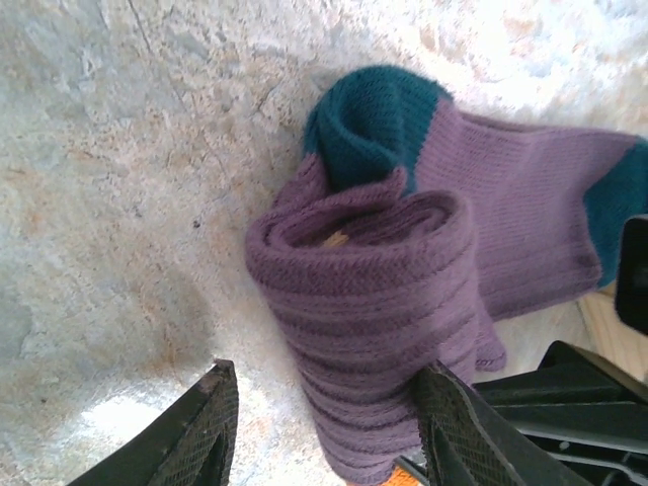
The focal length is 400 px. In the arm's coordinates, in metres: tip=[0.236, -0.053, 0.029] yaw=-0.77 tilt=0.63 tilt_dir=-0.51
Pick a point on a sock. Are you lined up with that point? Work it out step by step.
Sock: pixel (379, 306)
Going straight down, the gripper lands at: (328, 381)
Gap right in the picture ≈ 0.005 m
Gap up in the picture ≈ 0.023 m
Picture right, in the arm's axes = (cos(yaw), sin(yaw)) = (cos(-0.77), sin(-0.77)) = (0.718, -0.696)
Picture up, in the arm's axes = (-sin(yaw), cos(yaw)) = (0.696, 0.718)
Move = gap right × picture right + gap up × picture up = 0.005 × (0.718, -0.696) + 0.023 × (0.696, 0.718) = (0.020, 0.013) m
Goal = tip + move = (0.236, -0.053) + (0.020, 0.013) = (0.256, -0.040) m
Distance to move = √(0.020² + 0.013²) = 0.024 m
Lined up (within 0.02 m)? 0.024 ≥ 0.02, so no
